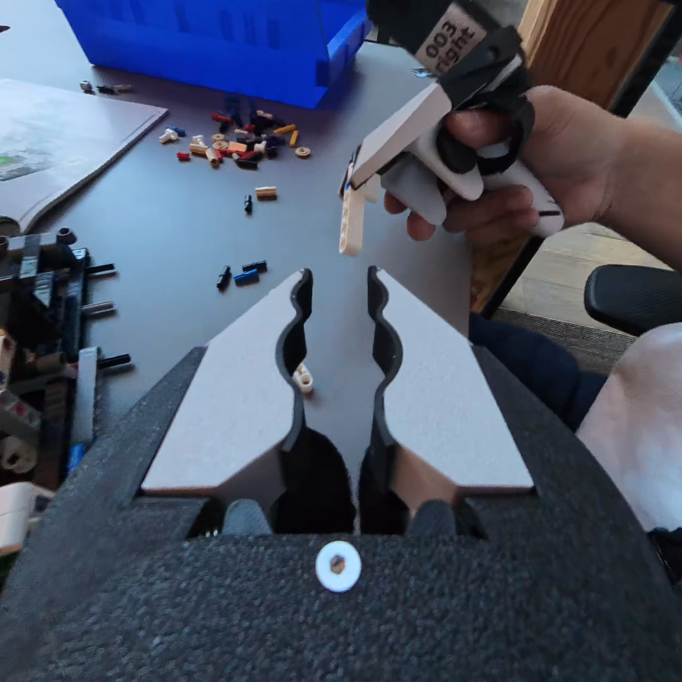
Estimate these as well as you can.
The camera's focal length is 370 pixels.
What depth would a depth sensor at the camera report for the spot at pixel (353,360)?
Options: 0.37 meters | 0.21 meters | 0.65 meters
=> 0.21 meters
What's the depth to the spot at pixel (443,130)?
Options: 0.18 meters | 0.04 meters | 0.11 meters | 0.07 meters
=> 0.18 meters
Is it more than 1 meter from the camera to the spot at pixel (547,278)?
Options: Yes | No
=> Yes
